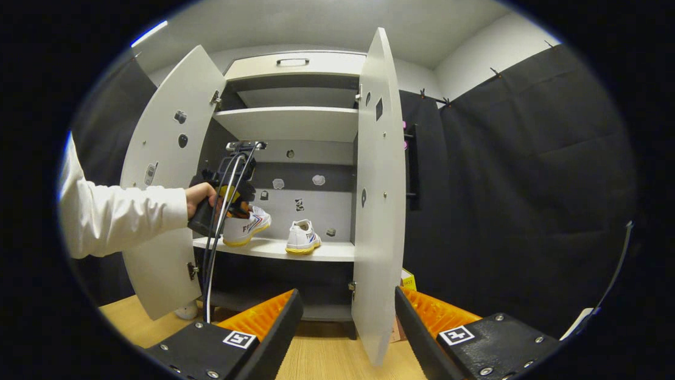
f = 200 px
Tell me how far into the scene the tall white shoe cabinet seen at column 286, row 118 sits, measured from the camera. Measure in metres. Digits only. 0.585
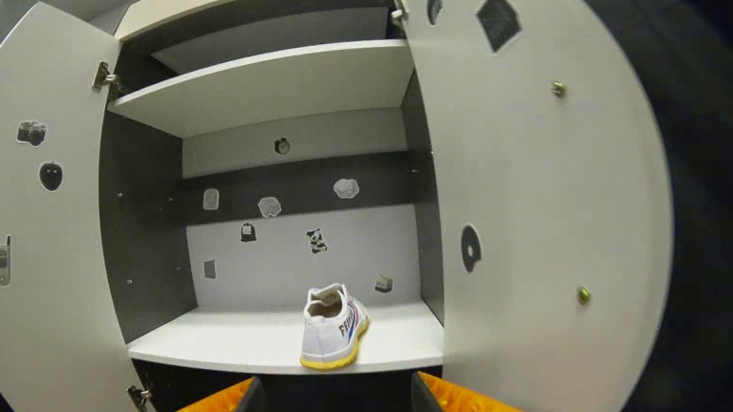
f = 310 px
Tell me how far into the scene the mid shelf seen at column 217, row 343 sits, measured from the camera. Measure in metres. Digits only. 0.386
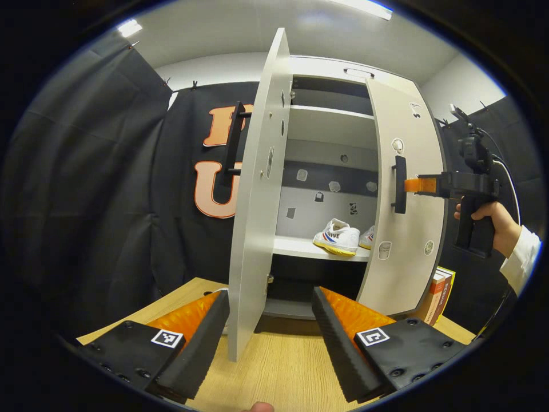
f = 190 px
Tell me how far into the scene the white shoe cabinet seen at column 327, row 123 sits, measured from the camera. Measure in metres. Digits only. 0.544
